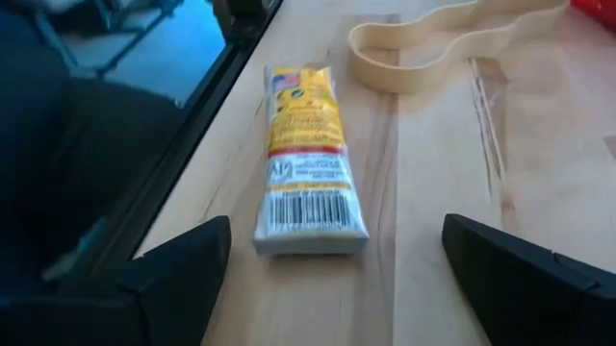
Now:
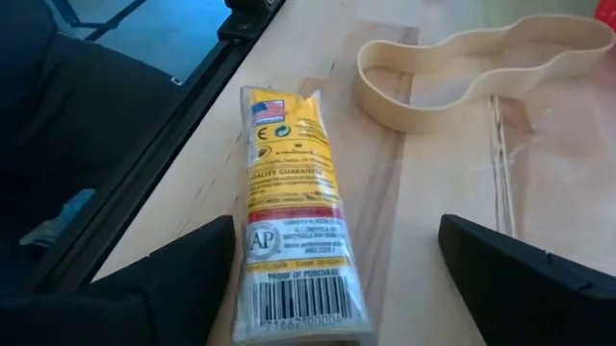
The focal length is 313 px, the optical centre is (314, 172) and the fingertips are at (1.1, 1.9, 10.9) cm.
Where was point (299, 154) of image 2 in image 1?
[311, 108]
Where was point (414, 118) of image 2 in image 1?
[404, 78]
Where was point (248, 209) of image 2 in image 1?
[269, 151]
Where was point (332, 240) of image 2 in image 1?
[335, 170]
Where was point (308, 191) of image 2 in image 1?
[317, 135]
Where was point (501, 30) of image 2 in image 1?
[470, 4]
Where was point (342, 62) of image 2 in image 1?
[336, 48]
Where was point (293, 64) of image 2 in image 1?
[293, 54]
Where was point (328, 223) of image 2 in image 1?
[333, 157]
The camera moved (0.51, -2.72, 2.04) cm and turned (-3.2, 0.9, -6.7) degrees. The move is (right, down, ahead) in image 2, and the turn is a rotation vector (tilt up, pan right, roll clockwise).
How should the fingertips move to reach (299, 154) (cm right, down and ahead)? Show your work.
In image 1: (311, 108)
Lens distortion: small
Without the rotation = (311, 108) rotated by (3.2, -0.9, 6.7) degrees = (315, 89)
Disparity in y = 89 - 154 = -65 px
Pixels from centre = 89 - 172 = -83 px
Depth = (focal length * move down - pixels from centre * move ahead) / disparity = (313 * (-2.72) - (-83) * 2.04) / (-65) = (-851.36 - (-169.32)) / (-65) = -682.04 / (-65) = 10.5 cm
Right of the camera = (x - centre x) * depth / focal length = (299 - 314) * 10.5 / 313 = -0.5 cm
Down from the camera = (y - centre y) * depth / focal length = (154 - 172) * 10.5 / 313 = -0.6 cm
From the fingertips = (right, down, depth) - fingertips = (-0.5, -0.6, 10.5) - (1.1, 1.9, 10.9) = (-1.6, -2.5, -0.4) cm
Between the fingers? no
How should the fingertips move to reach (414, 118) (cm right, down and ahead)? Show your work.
In image 1: (404, 78)
Lens distortion: small
Without the rotation = (404, 78) rotated by (3.2, -0.9, 6.7) degrees = (412, 70)
Disparity in y = 70 - 118 = -48 px
Pixels from centre = 70 - 172 = -102 px
Depth = (focal length * move down - pixels from centre * move ahead) / disparity = (313 * (-2.72) - (-102) * 2.04) / (-48) = (-851.36 - (-208.08)) / (-48) = -643.28 / (-48) = 13.4 cm
Right of the camera = (x - centre x) * depth / focal length = (414 - 314) * 13.4 / 313 = 4.3 cm
Down from the camera = (y - centre y) * depth / focal length = (118 - 172) * 13.4 / 313 = -2.3 cm
From the fingertips = (right, down, depth) - fingertips = (4.3, -2.3, 13.4) - (1.1, 1.9, 10.9) = (3.2, -4.2, 2.5) cm
Between the fingers? no
